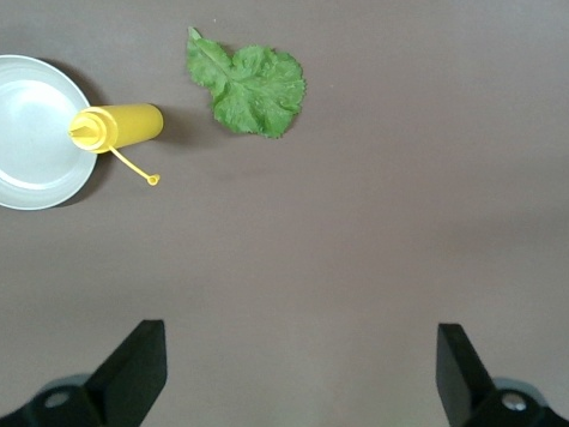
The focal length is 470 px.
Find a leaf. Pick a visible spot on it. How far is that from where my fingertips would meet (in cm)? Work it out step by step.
Where the fingertips would meet: at (305, 334), depth ~ 16.4 cm
Leaf: at (256, 88), depth ~ 59.2 cm
Forward = object depth - fingertip depth = 59.2 - 16.4 = 42.8 cm
Right of the fingertips ~ -9.0 cm
Down from the fingertips ~ -15.8 cm
Straight-line distance = sqrt(forward**2 + right**2 + down**2) = sqrt(42.8**2 + (-9.0)**2 + (-15.8)**2) = 46.5 cm
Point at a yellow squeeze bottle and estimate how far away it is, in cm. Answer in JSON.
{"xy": [100, 130], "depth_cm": 45.9}
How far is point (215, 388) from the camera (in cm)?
67.5
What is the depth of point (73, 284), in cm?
64.6
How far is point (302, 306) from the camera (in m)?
0.653
